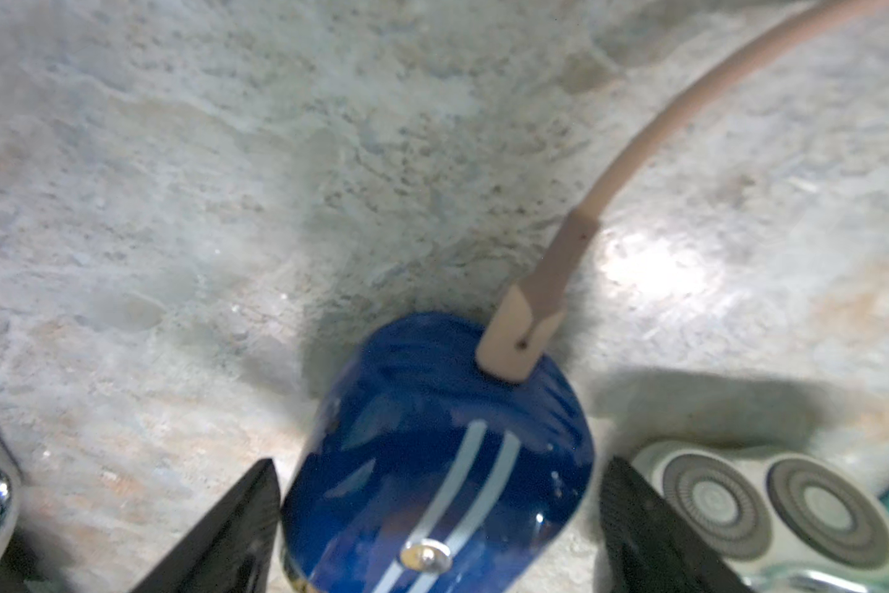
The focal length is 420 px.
If you swept your eyes down from the top edge of the picture, which of the pink plug at pixel [524, 332] or the blue shaver at pixel [420, 422] would you come to first?
A. the blue shaver
B. the pink plug
Answer:
B. the pink plug
A graduated filter darkens the photo progressively toward its bottom edge. Which of the pink plug at pixel [524, 332] or the blue shaver at pixel [420, 422] gets darkened more?
A. the blue shaver
B. the pink plug
Answer:
A. the blue shaver
